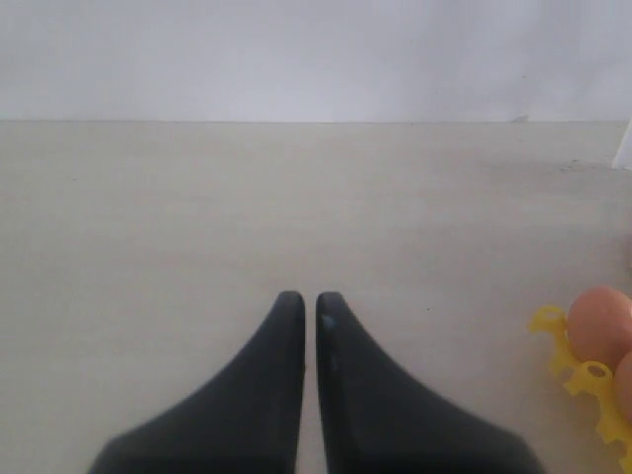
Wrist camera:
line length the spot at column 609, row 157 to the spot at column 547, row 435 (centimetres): 44.3
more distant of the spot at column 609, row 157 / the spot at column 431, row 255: spot at column 609, row 157
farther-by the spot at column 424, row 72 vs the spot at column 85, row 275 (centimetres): 24.1
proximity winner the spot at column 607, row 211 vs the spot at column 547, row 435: spot at column 547, row 435
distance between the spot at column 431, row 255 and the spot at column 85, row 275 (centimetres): 29.3
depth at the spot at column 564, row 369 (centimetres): 30.2
